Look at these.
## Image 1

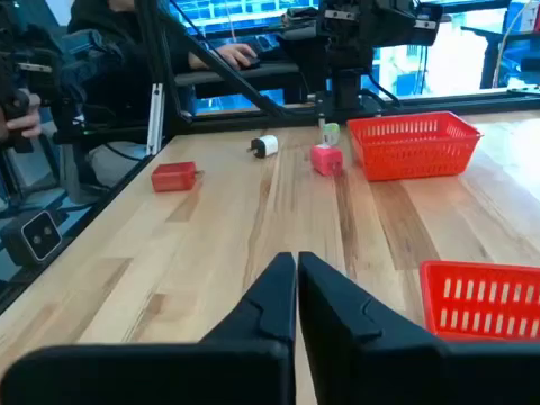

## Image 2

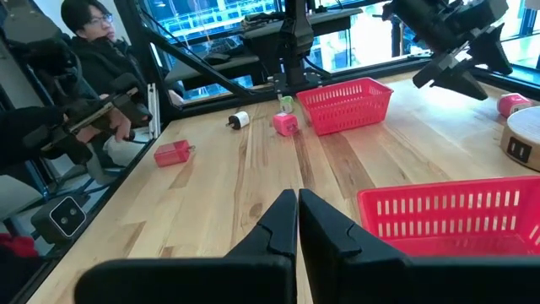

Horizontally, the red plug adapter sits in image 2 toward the left.
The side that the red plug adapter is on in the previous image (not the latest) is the left.
